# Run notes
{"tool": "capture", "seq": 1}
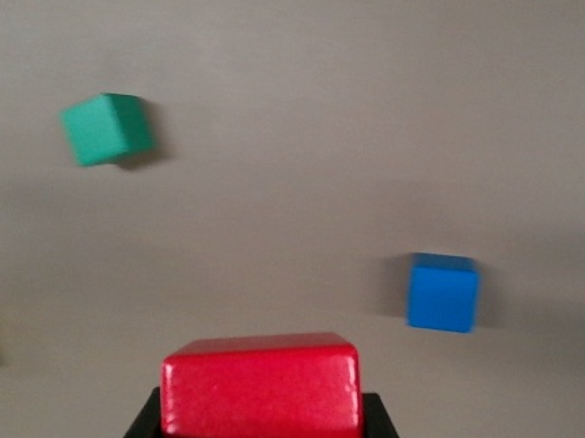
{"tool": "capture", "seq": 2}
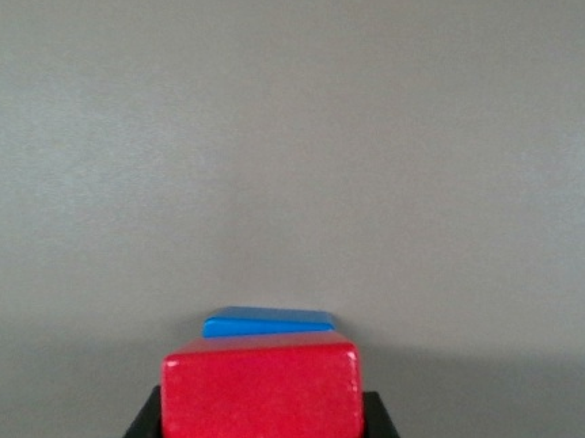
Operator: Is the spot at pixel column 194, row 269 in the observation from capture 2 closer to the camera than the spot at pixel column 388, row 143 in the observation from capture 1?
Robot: Yes.
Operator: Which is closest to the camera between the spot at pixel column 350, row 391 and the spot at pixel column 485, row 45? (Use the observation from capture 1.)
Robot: The spot at pixel column 350, row 391.
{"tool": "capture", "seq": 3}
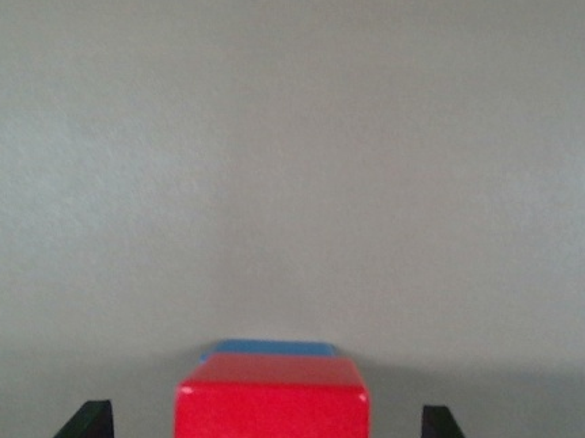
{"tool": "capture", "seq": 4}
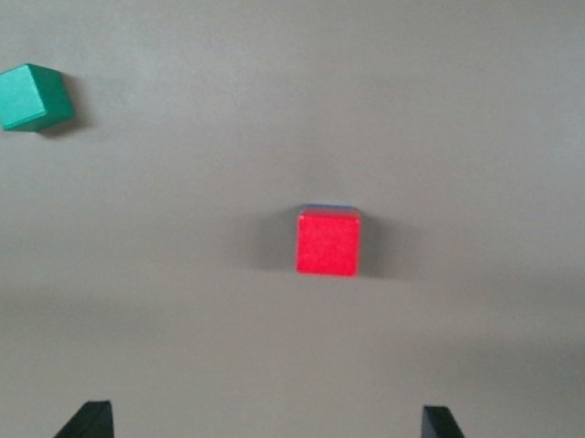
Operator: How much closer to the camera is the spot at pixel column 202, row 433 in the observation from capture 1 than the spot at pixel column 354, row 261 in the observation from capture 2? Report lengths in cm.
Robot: 10.4 centimeters.
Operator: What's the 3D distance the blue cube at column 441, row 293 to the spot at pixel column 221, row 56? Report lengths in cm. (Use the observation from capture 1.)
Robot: Approximately 26.9 centimeters.
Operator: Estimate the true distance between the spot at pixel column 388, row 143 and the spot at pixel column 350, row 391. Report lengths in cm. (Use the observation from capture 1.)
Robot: Approximately 32.2 centimeters.
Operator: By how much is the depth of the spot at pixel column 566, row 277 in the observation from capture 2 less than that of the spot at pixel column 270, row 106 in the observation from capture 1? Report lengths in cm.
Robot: 21.7 centimeters.
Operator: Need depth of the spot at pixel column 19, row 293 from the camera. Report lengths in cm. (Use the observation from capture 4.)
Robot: Approximately 57.3 centimeters.
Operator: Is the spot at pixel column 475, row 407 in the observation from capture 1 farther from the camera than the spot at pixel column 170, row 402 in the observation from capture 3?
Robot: Yes.
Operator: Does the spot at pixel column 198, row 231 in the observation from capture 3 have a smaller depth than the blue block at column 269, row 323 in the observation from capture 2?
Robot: No.
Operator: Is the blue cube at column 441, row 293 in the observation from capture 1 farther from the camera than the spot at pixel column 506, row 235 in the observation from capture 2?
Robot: Yes.
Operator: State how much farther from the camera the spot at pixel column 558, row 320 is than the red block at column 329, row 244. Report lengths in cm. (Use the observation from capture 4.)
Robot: Approximately 7.0 centimeters.
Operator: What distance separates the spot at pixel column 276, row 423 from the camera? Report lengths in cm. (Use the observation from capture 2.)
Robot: Approximately 13.5 centimeters.
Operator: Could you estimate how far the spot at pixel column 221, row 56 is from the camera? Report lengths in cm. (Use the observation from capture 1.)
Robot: Approximately 45.4 centimeters.
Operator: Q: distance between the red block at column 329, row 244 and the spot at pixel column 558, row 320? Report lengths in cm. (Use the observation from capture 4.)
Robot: Approximately 25.2 centimeters.
